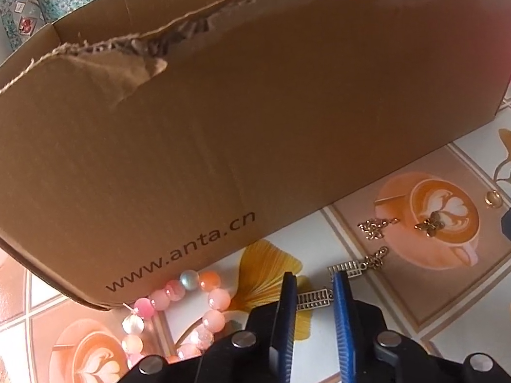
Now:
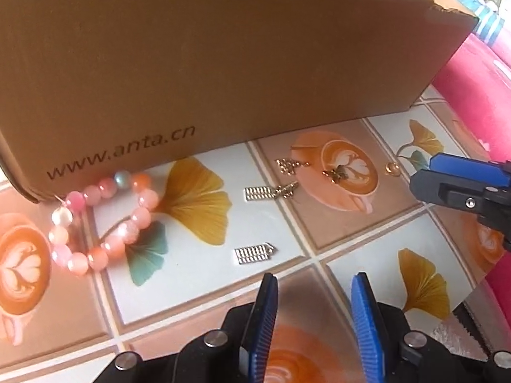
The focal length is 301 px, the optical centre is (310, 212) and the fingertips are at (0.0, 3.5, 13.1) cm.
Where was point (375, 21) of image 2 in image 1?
[426, 31]
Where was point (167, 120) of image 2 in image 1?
[218, 216]
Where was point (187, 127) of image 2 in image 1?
[244, 214]
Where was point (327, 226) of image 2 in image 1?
[427, 293]
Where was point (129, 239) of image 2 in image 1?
[203, 345]
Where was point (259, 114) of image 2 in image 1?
[325, 177]
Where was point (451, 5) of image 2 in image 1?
out of view
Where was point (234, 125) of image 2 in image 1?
[300, 197]
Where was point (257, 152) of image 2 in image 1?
[336, 219]
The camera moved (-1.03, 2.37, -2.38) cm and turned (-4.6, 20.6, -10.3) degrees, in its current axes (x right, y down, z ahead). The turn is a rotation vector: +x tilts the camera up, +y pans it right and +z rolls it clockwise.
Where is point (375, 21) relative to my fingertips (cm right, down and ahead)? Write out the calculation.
Match in image 1: (426, 31)
Lens distortion: too large to triangulate
Depth by eye ≈ 12.9 cm
Right of the camera ≈ 3.3 cm
Down from the camera ≈ -9.8 cm
Offset = (right, down, depth) − fingertips = (3.3, -9.8, 12.9) − (0.0, 3.5, 13.1) = (3.3, -13.3, -0.2) cm
Between the fingers? no
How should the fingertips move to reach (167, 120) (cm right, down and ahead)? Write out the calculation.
Match in image 1: (218, 216)
Lens distortion: too large to triangulate
Depth by eye ≈ 11.9 cm
Right of the camera ≈ -6.4 cm
Down from the camera ≈ -4.1 cm
Offset = (right, down, depth) − fingertips = (-6.4, -4.1, 11.9) − (0.0, 3.5, 13.1) = (-6.4, -7.6, -1.2) cm
Between the fingers? no
